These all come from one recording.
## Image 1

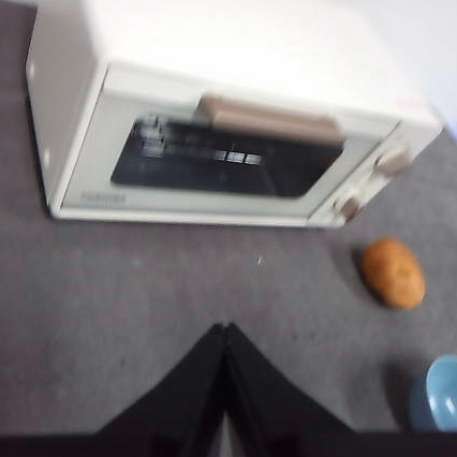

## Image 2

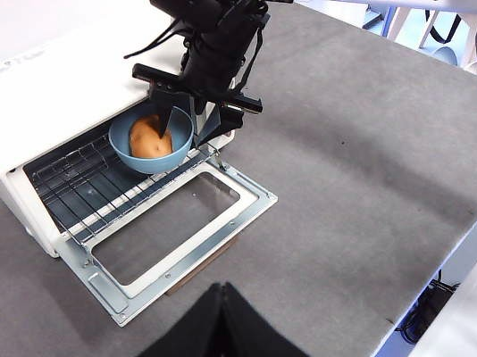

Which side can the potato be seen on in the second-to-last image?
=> Right
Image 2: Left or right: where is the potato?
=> Left
